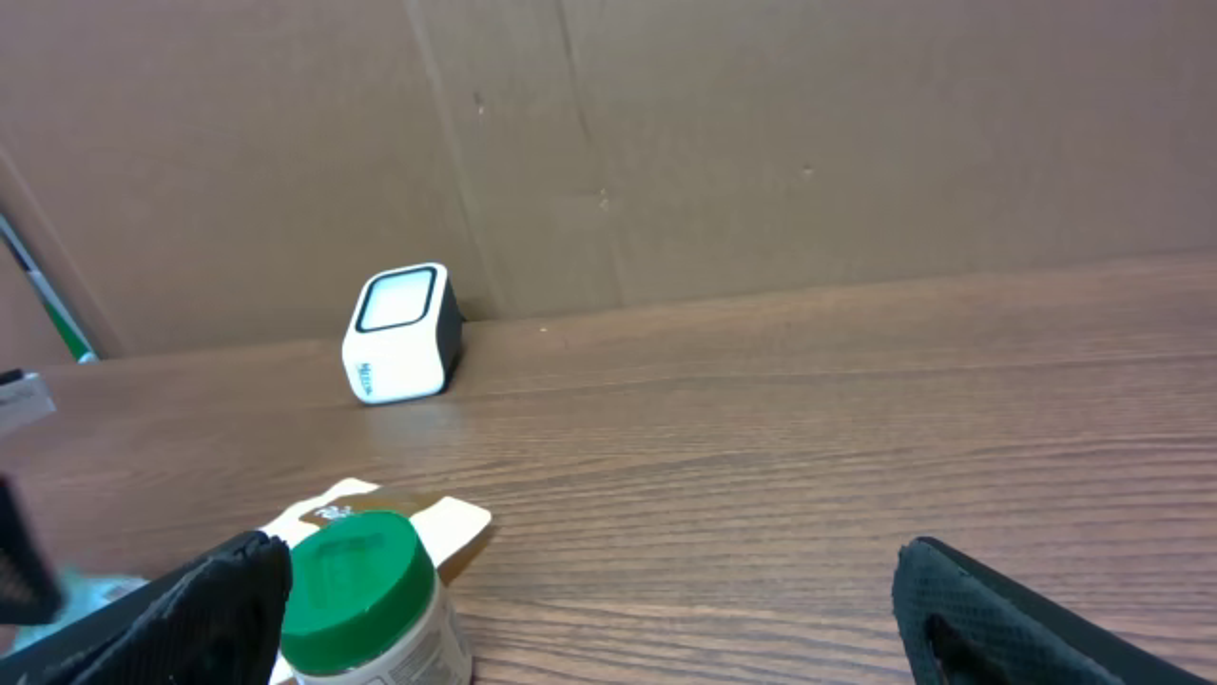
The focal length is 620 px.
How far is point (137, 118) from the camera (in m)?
0.704
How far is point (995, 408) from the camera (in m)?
0.394
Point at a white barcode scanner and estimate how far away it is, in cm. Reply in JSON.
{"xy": [404, 333], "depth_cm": 55.1}
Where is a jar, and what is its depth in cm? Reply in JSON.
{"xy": [369, 621], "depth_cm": 23.4}
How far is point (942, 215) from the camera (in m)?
0.557
